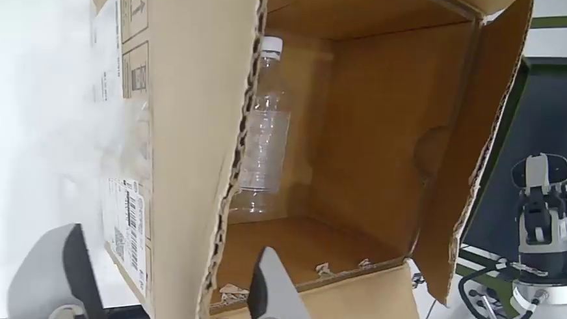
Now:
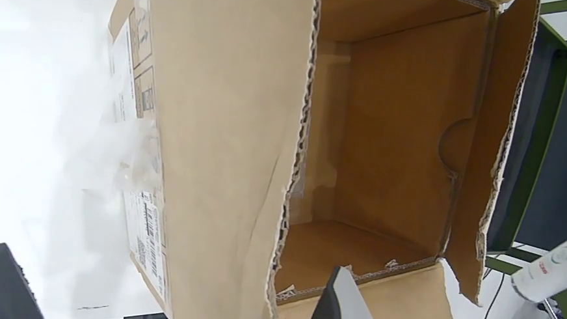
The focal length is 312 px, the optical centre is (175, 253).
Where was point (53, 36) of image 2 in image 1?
[31, 1]
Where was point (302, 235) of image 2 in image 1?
[273, 231]
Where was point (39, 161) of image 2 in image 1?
[10, 139]
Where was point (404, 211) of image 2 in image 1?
[379, 213]
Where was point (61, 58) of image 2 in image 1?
[39, 27]
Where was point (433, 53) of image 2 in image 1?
[419, 60]
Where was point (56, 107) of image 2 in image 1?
[31, 81]
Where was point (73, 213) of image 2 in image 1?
[46, 198]
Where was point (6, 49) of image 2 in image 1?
out of view
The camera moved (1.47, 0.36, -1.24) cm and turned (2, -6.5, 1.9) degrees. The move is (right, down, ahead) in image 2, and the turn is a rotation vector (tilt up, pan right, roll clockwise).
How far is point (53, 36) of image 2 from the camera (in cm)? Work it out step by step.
In image 1: (31, 1)
Lens distortion: too large to triangulate
Depth by eye ≈ 27.5 cm
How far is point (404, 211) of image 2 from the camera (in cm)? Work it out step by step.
In image 1: (379, 213)
Lens distortion: too large to triangulate
Depth by eye ≈ 31.7 cm
